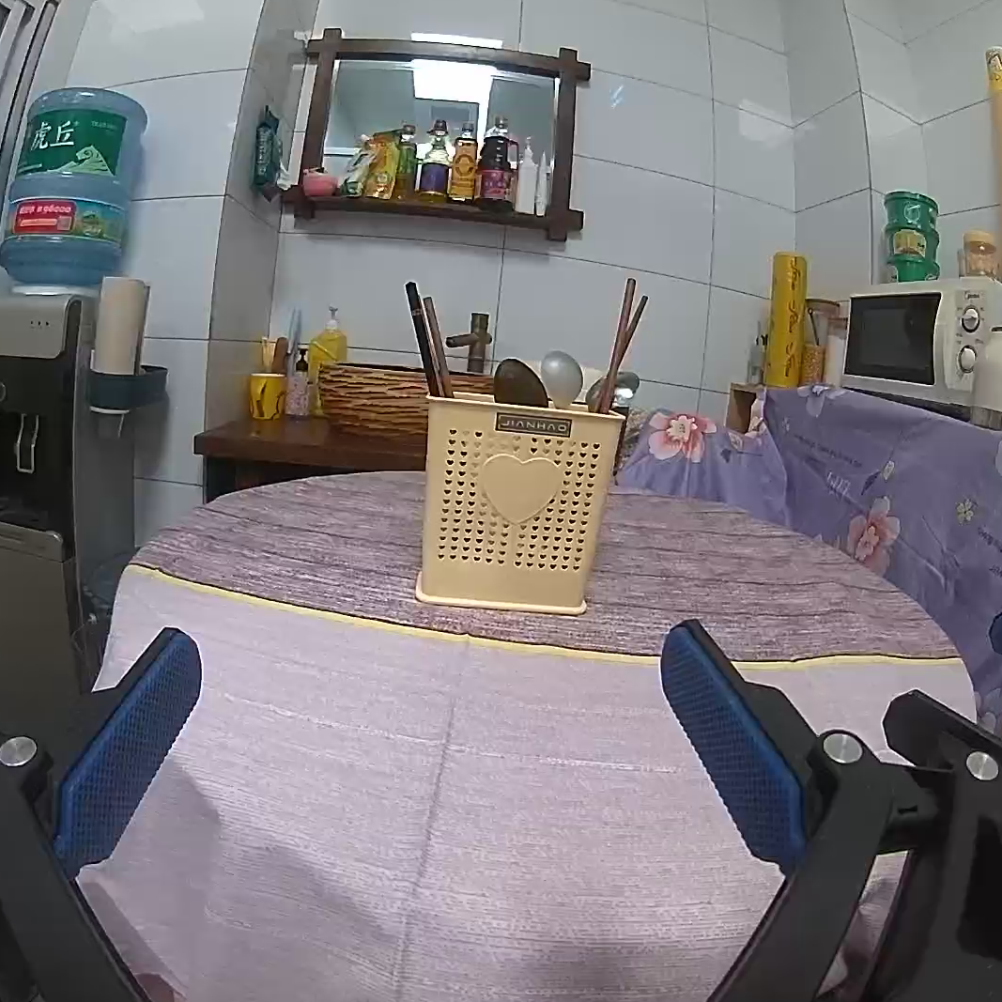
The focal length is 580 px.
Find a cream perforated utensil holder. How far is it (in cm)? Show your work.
Pixel: (515, 481)
Opposite edges: (426, 496), (603, 511)
Size in pixels = sqrt((603 - 426)^2 + (511 - 496)^2) = 178 px
Physical size: about 12.9 cm
Distance = focal length * physical size / size in pixels = 580 * 12.9 / 178 = 42.0 cm
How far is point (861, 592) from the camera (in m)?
0.465
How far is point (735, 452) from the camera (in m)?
1.021
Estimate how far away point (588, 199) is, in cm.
137.9
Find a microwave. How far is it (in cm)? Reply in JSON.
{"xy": [917, 341], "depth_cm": 81.7}
